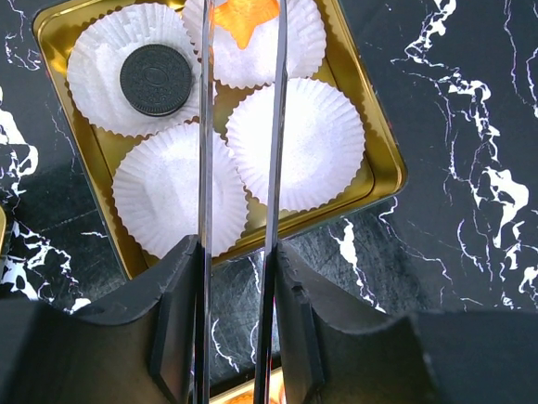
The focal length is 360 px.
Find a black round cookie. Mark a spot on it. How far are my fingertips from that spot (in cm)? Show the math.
Where the fingertips would meet: at (237, 250), depth ≈ 14.9 cm
Black round cookie: at (155, 74), depth ≈ 23.3 cm
Ahead = object depth - fingertip depth = 23.3 - 14.9 = 8.4 cm
Right of the fingertips ≈ -5.4 cm
Down from the fingertips ≈ -10.2 cm
Total distance = √(ahead² + right² + down²) = √(8.4² + (-5.4)² + (-10.2)²) = 14.3 cm
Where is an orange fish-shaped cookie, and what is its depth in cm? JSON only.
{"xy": [250, 6], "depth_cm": 19.6}
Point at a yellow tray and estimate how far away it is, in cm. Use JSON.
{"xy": [58, 25], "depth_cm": 21.5}
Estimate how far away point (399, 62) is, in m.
0.260
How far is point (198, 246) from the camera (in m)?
0.137
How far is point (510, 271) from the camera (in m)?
0.261
